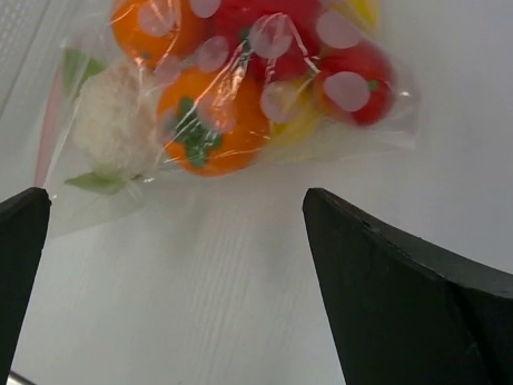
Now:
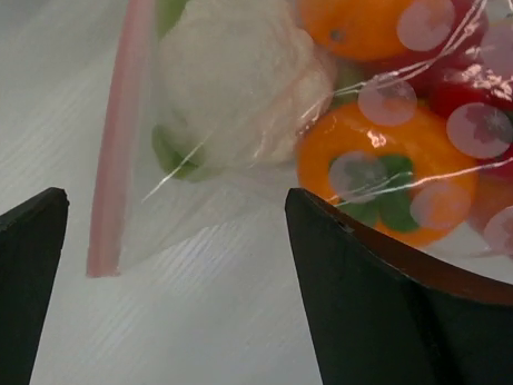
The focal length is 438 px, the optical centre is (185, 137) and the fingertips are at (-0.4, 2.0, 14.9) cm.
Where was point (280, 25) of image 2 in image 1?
[119, 70]
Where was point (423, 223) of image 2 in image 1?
[216, 131]
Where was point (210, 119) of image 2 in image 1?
[105, 146]
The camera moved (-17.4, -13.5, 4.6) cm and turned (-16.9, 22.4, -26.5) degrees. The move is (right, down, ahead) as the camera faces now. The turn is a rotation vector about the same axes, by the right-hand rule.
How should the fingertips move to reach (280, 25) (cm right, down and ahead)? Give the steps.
Same point in image 1: (119, 70)
Lens distortion: small
Corrected for the turn = (119, 70) rotated by (16.9, -22.4, 26.5) degrees = (-7, -166)
Shift in x = -7 − 280 = -287 px
Pixels from centre = -7 − 185 = -192 px
Depth = (focal length × move right − pixels from centre × move ahead) / shift = (438 × (-17.4) − (-192) × 4.6) / (-287) = (-7621.2 − (-883.2)) / (-287) = -6738 / (-287) = 23.5 cm
Right of the camera = (x − centre x) × depth / focal length = (280 − 185) × 23.5 / 438 = 5.1 cm
Down from the camera = (y − centre y) × depth / focal length = (25 − 137) × 23.5 / 438 = -6.0 cm
Offset = (right, down, depth) − fingertips = (5.1, -6.0, 23.5) − (-0.4, 2.0, 14.9) = (5.5, -8.0, 8.6) cm
Between the fingers? no
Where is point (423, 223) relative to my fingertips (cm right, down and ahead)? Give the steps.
Same point in image 1: (216, 131)
Lens distortion: small
Corrected for the turn = (216, 131) rotated by (16.9, -22.4, 26.5) degrees = (74, -29)
Shift in x = 74 − 423 = -349 px
Pixels from centre = 74 − 185 = -111 px
Depth = (focal length × move right − pixels from centre × move ahead) / shift = (438 × (-17.4) − (-111) × 4.6) / (-349) = (-7621.2 − (-510.6)) / (-349) = -7110.6 / (-349) = 20.4 cm
Right of the camera = (x − centre x) × depth / focal length = (423 − 185) × 20.4 / 438 = 11.1 cm
Down from the camera = (y − centre y) × depth / focal length = (223 − 137) × 20.4 / 438 = 4.0 cm
Offset = (right, down, depth) − fingertips = (11.1, 4.0, 20.4) − (-0.4, 2.0, 14.9) = (11.5, 2.0, 5.5) cm
Between the fingers? no
